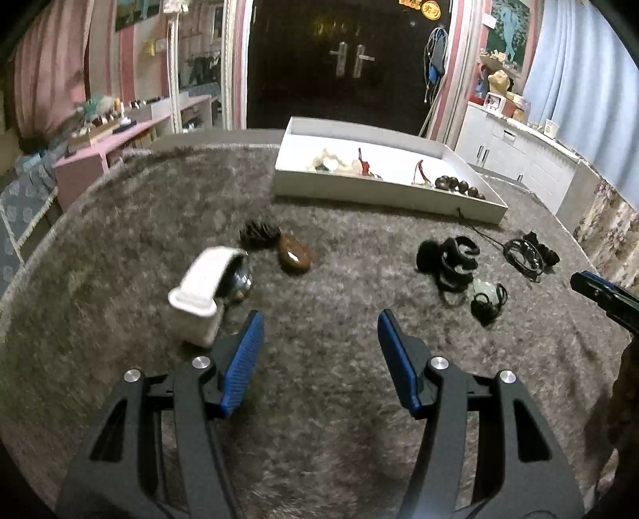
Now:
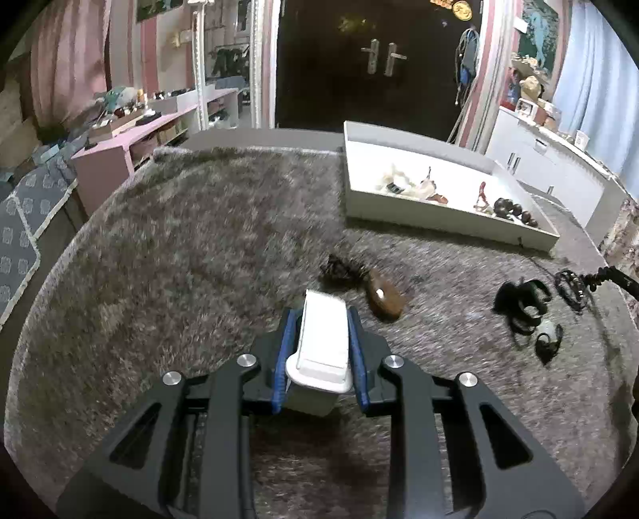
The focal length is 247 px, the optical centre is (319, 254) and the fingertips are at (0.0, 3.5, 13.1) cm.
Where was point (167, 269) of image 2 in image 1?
[122, 242]
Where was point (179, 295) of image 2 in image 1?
[129, 259]
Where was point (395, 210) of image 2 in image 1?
[318, 186]
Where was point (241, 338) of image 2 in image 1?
[168, 287]
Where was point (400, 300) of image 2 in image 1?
[306, 256]
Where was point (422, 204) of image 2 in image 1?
[342, 177]
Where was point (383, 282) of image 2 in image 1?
[292, 241]
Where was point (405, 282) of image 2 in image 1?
[318, 243]
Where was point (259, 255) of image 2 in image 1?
[194, 226]
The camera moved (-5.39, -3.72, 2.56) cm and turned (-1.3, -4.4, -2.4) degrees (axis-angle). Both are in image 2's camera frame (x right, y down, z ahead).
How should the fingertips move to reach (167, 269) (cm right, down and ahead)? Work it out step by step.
Match in image 1: (122, 242)
Lens distortion: too large to triangulate
Estimated depth ≈ 17.7 cm
Right of the camera ≈ -12.7 cm
Down from the camera ≈ 1.2 cm
Offset = (right, down, depth) - fingertips = (-12.7, 1.2, 17.7) - (0.0, 3.5, 13.1) = (-12.7, -2.3, 4.6) cm
Is that point where the fingertips would close? no
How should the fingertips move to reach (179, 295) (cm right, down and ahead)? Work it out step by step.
Match in image 1: (129, 259)
Lens distortion: too large to triangulate
Estimated depth ≈ 16.3 cm
Right of the camera ≈ -10.5 cm
Down from the camera ≈ 3.1 cm
Offset = (right, down, depth) - fingertips = (-10.5, 3.1, 16.3) - (0.0, 3.5, 13.1) = (-10.5, -0.4, 3.2) cm
Is that point where the fingertips would close? no
